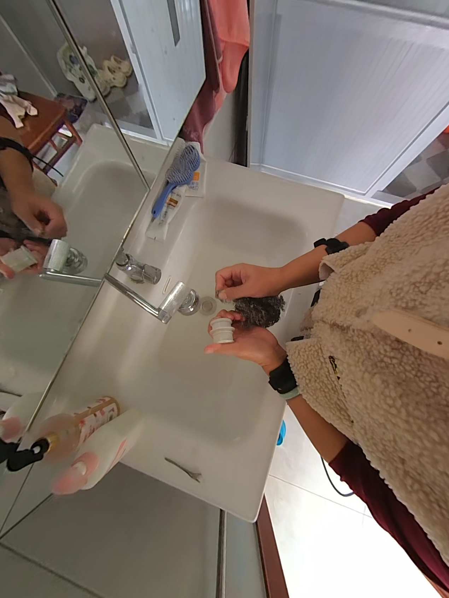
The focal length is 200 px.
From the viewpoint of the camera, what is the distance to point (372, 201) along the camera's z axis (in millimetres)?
1540

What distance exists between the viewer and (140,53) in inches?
48.52

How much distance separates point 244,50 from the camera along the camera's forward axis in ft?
1.900

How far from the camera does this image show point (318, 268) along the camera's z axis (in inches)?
13.64

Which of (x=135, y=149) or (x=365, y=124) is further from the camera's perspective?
(x=365, y=124)

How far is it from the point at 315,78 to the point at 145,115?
1.408 metres

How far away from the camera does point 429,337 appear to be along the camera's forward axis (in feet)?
0.524

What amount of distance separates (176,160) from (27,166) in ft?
1.078

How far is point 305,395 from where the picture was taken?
0.968 ft

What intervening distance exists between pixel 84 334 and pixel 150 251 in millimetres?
273

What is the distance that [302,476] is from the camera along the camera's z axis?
3.900ft

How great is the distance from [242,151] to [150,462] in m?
1.460

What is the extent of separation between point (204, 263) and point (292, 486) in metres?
1.351

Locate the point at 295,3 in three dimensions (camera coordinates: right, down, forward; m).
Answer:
(0.290, -1.212, 0.828)

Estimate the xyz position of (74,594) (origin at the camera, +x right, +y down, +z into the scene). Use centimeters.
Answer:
(-30.1, 59.3, 40.6)

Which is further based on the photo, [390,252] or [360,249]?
[360,249]

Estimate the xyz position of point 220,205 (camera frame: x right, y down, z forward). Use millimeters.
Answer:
(-12, -267, 581)

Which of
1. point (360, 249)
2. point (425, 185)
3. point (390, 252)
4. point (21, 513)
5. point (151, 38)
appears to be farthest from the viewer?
point (425, 185)

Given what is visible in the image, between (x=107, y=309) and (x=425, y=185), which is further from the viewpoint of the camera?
(x=425, y=185)

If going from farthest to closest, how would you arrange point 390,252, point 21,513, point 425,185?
1. point 425,185
2. point 21,513
3. point 390,252

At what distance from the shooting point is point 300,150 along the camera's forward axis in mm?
1408

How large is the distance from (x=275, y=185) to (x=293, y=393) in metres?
0.544

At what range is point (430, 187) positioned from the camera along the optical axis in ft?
5.401
